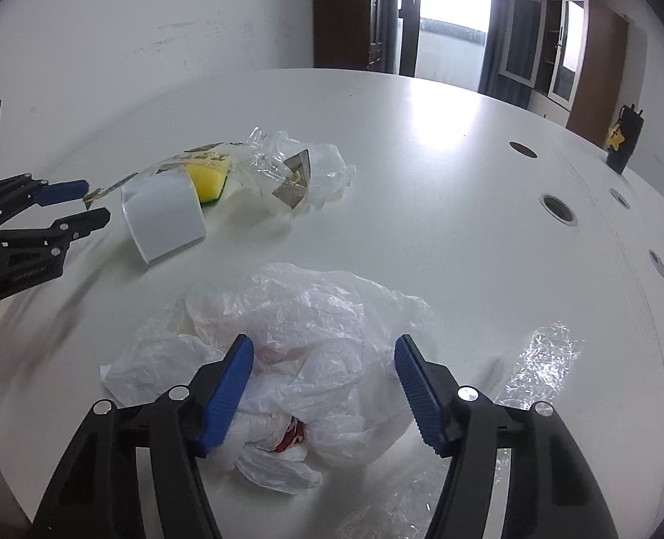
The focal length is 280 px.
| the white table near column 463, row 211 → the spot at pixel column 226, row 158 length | 217 millimetres. |
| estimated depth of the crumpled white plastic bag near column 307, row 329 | 115 millimetres. |
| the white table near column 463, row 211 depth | 247 millimetres. |
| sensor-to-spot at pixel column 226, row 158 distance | 192 millimetres. |
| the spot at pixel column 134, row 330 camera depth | 158 millimetres. |
